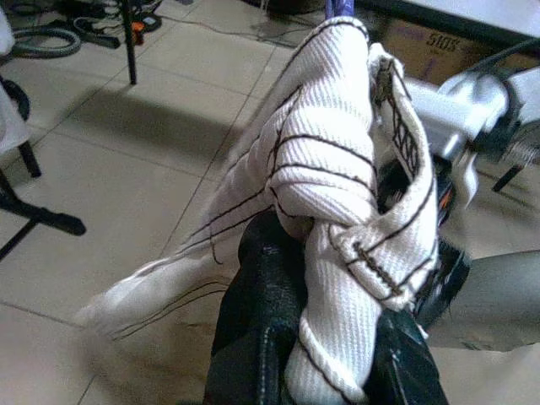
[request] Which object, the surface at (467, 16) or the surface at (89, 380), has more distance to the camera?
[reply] the surface at (89, 380)
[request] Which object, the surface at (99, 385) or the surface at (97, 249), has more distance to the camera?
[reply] the surface at (97, 249)
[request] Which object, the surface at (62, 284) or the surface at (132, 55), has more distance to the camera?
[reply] the surface at (132, 55)
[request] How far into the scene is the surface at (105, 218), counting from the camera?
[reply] approximately 93.9 cm
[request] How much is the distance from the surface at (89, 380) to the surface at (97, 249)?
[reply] approximately 31.6 cm
